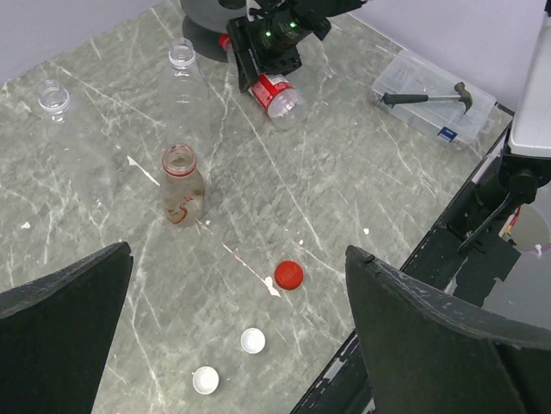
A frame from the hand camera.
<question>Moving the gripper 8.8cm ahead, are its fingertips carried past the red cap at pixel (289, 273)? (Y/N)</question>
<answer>N</answer>
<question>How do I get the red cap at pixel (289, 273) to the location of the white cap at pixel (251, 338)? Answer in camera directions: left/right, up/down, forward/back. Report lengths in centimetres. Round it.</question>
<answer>5 to the left; 7 down; 5 back</answer>
